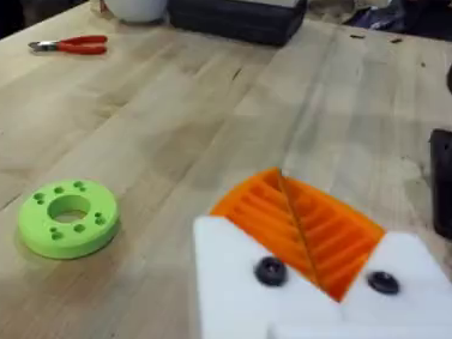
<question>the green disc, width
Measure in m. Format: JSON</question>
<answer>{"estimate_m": 0.086}</answer>
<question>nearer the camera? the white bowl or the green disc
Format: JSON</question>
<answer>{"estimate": "green disc"}</answer>
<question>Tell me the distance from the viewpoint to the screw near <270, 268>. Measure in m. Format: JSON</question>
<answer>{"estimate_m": 0.126}</answer>
